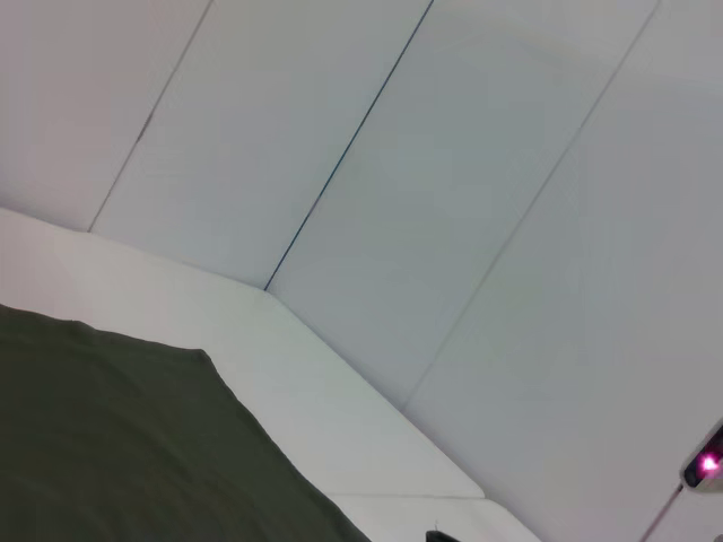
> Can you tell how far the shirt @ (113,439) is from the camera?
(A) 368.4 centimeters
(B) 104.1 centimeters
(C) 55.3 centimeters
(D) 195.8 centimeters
(C)
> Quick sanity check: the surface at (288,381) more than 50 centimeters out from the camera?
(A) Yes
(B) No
(A)
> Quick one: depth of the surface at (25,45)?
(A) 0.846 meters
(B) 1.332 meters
(A)
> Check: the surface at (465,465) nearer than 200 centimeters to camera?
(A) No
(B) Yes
(B)
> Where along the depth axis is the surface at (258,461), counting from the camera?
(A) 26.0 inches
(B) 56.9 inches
(A)
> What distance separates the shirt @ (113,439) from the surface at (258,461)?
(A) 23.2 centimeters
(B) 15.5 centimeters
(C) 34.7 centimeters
(B)
